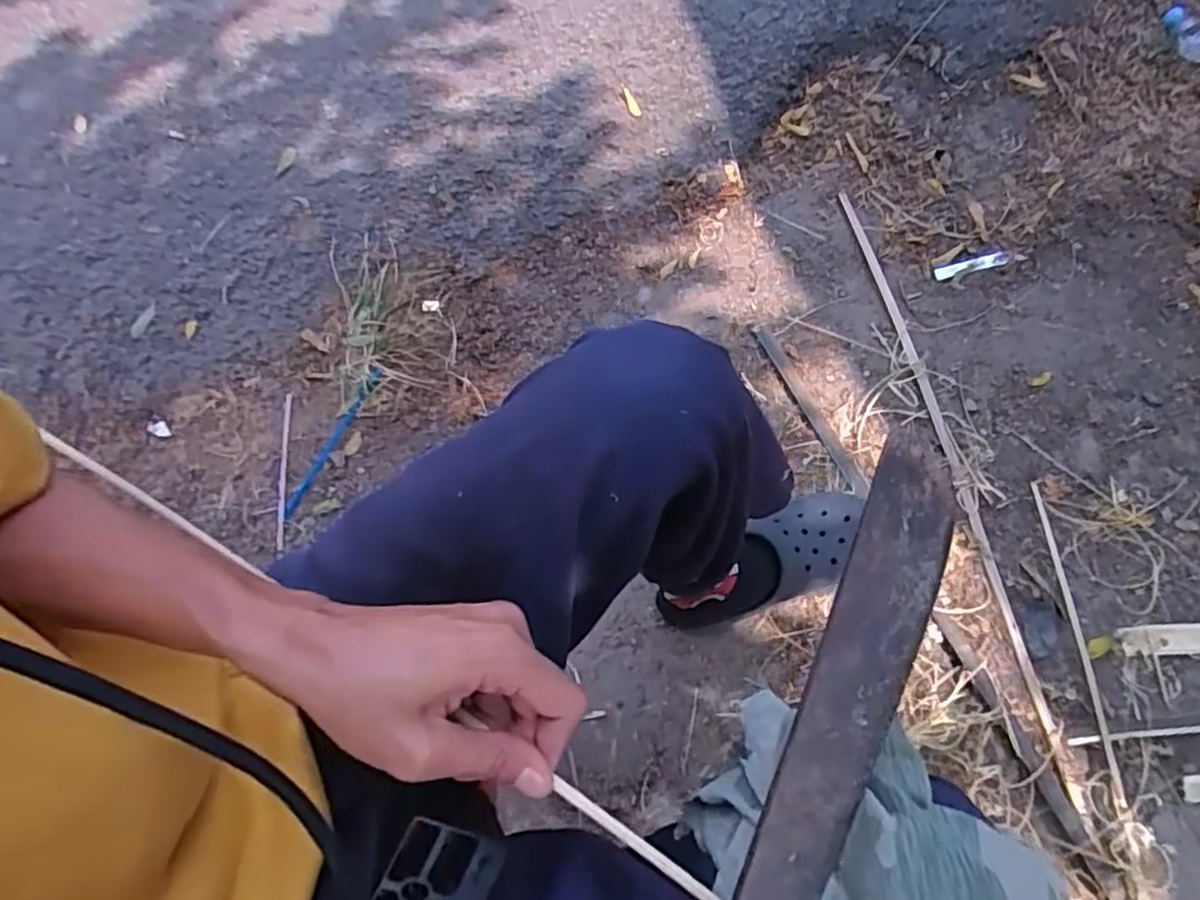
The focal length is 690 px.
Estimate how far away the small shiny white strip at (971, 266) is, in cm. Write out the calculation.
Edges: (933, 275), (1009, 255)
True size ≈ 12.5 cm
Apparent size = sqrt((1009 - 933)^2 + (275 - 255)^2) = 79 px
Distance from the camera = focal length * true size / apparent size = 690 * 12.5 / 79 = 109.2 cm
